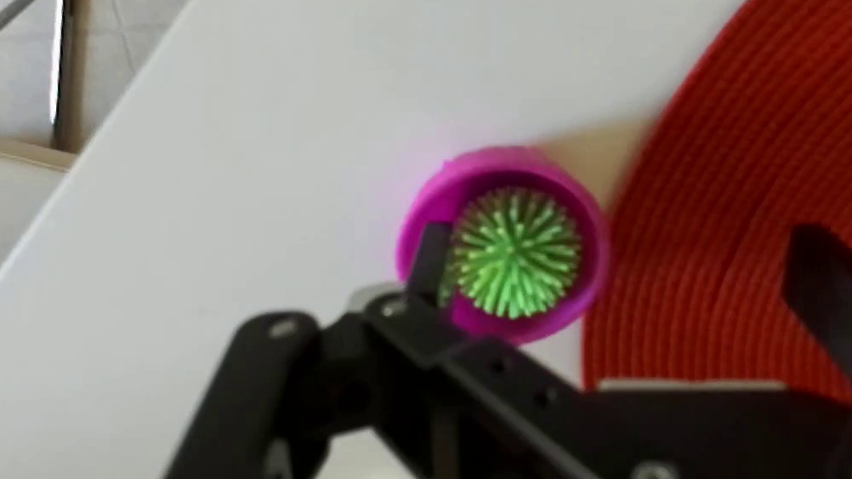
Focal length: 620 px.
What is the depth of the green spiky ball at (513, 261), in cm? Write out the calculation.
Real span ≈ 3.7 cm
Opposite edges: (501, 317), (529, 189)
Span in pixels = √((529 − 501)² + (317 − 189)²) = 131 px
Distance = focal length × real span / span in pixels = 620 × 3.7 / 131 = 17.5 cm
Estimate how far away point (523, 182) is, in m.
0.18
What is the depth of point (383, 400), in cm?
11.6
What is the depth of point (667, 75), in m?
0.19
